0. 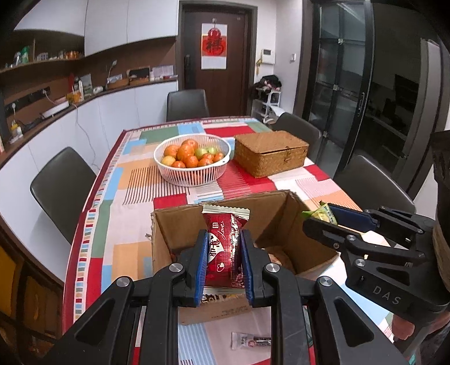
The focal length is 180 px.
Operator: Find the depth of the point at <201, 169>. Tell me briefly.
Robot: I'd estimate 489mm.
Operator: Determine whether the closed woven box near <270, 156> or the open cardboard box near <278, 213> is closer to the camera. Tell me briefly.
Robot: Pretty sure it's the open cardboard box.
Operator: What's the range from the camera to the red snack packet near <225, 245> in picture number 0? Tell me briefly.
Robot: 107mm or so.
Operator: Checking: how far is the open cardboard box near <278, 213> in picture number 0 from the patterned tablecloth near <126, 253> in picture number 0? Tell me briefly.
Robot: It's about 342mm.
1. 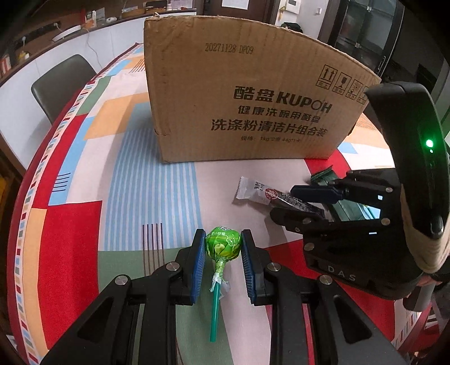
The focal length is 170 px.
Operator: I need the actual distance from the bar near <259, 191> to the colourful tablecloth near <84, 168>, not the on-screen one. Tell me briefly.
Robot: Just about 219mm.
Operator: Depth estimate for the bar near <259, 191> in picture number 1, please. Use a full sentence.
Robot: The camera is 164mm from the bar near <259, 191> in picture number 1.
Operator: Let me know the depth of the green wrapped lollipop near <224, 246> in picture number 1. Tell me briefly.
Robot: About 104mm from the camera.
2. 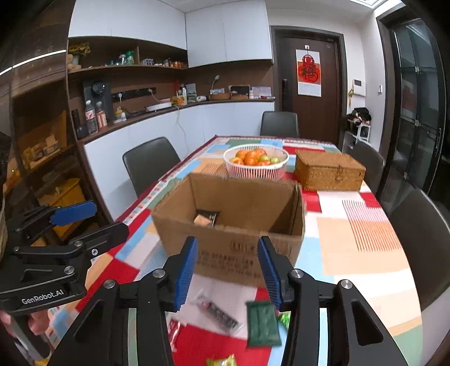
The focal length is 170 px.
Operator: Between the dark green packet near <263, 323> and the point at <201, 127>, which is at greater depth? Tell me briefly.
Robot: The point at <201, 127>, it's more distant.
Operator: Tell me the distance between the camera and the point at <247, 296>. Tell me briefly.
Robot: Its depth is about 277mm.
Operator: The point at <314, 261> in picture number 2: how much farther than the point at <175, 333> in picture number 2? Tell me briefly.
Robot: My estimate is 115mm.
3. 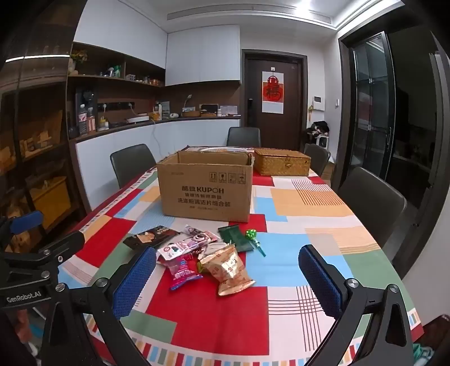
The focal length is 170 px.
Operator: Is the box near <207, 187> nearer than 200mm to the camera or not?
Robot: no
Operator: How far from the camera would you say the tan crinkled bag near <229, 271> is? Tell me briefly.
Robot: Depth: 255mm.
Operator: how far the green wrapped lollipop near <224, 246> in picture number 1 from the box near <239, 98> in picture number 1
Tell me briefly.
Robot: ~113mm
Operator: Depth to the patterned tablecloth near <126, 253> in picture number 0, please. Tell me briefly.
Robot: 332mm, roughly.
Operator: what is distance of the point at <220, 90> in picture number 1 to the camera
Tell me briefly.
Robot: Depth: 118mm.
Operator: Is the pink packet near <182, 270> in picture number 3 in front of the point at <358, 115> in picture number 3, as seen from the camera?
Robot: yes
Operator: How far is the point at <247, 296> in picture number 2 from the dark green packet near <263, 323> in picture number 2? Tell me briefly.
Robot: I get 67mm.
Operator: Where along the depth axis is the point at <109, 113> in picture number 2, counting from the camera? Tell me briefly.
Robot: The depth is 1116mm.
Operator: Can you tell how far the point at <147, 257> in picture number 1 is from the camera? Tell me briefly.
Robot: It's about 135mm away.
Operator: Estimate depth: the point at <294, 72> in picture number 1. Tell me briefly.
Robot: It's 106mm away.
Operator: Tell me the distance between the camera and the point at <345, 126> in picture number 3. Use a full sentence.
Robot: The camera is 1581mm from the point at <345, 126> in picture number 3.
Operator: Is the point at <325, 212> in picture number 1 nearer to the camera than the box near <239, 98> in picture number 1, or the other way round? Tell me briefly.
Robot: the box near <239, 98> in picture number 1
